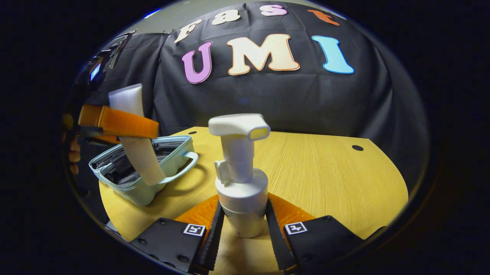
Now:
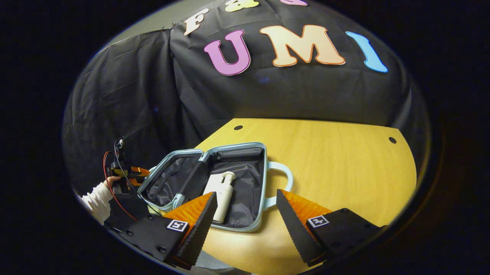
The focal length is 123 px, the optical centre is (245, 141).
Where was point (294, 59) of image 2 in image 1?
[248, 68]
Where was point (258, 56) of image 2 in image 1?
[219, 66]
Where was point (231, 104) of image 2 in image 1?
[193, 111]
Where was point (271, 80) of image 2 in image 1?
[225, 88]
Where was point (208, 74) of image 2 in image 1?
[179, 81]
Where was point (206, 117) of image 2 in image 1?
[172, 122]
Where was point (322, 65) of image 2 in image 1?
[275, 72]
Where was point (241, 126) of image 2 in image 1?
[195, 132]
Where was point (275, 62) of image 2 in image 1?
[230, 71]
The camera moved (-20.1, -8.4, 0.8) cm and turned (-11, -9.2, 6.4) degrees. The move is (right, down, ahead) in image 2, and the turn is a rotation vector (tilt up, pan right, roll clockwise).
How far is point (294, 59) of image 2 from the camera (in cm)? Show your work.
Same point in image 1: (248, 68)
Lens distortion: too large to triangulate
Estimated depth ≈ 44.2 cm
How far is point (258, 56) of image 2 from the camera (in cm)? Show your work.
Same point in image 1: (219, 66)
Lens distortion: too large to triangulate
Estimated depth ≈ 50.7 cm
